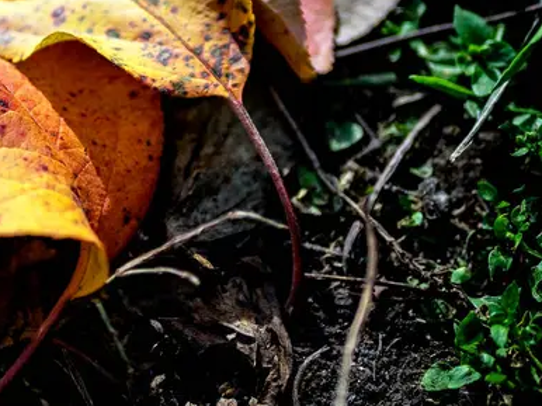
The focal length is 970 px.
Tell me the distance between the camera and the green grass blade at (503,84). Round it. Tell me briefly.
16 cm or so.

